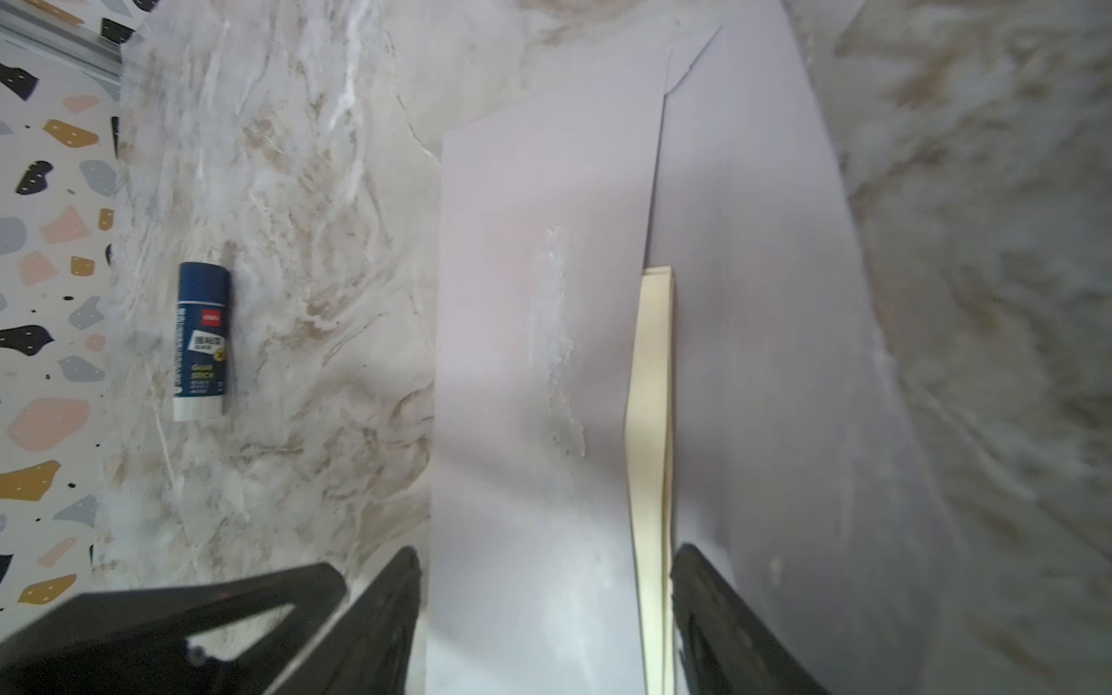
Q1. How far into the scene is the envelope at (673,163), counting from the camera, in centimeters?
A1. 11.5 centimeters

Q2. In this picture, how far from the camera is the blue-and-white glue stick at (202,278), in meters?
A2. 0.259 meters

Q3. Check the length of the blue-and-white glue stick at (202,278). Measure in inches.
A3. 3.8 inches

